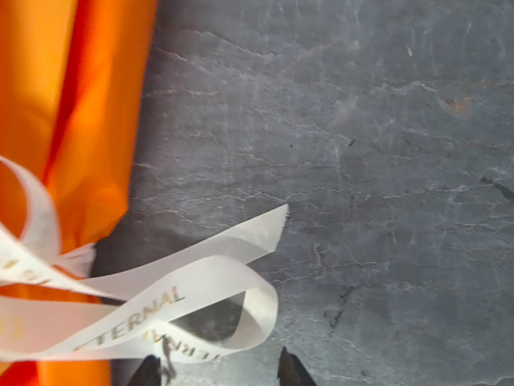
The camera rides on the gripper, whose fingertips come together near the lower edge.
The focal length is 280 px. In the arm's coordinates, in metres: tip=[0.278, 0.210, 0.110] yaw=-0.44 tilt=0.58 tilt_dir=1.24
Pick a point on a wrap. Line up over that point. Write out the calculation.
Wrap: pixel (33, 101)
Going straight down, the gripper lands at: (226, 307)
Gap right in the picture: about -0.091 m
Gap up in the picture: about 0.104 m
Picture right, in the arm's axes = (cos(yaw), sin(yaw)) = (cos(-0.44), sin(-0.44)) = (0.905, -0.426)
Picture up, in the arm's axes = (-sin(yaw), cos(yaw)) = (0.426, 0.905)
Move = gap right * picture right + gap up * picture up = -0.091 * (0.905, -0.426) + 0.104 * (0.426, 0.905) = (-0.038, 0.133) m
New position = tip + move = (0.278, 0.210) + (-0.038, 0.133) = (0.240, 0.343) m
Distance to move = sqrt((-0.038)^2 + 0.133^2) = 0.138 m
Lined up before the move (within 0.02 m)? 0.138 >= 0.02, so no
